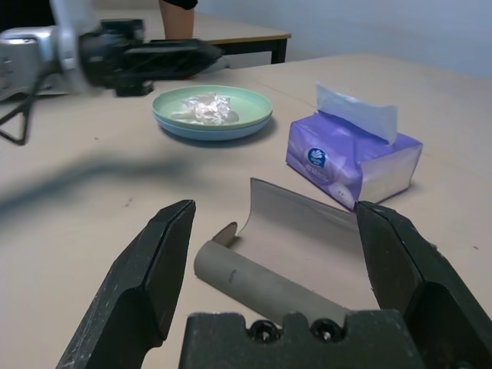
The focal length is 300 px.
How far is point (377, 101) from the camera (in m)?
0.634
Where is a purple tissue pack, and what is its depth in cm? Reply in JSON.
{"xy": [354, 164], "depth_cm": 30.2}
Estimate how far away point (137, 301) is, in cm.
7.7
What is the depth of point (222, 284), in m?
0.220
